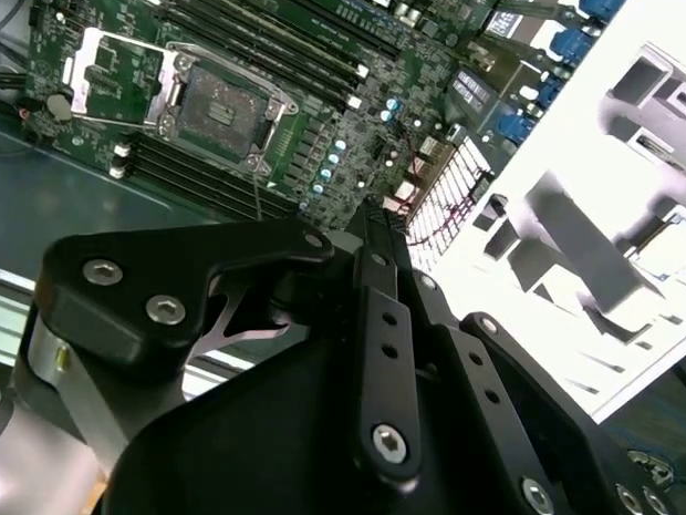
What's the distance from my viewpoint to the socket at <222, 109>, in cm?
33.3 centimeters
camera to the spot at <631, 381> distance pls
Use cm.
49.7 centimeters
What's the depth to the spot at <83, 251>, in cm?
7.5 centimeters
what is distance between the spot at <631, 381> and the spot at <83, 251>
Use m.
0.582 meters
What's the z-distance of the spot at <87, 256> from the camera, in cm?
7.5 centimeters
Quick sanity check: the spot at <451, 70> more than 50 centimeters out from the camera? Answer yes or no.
No
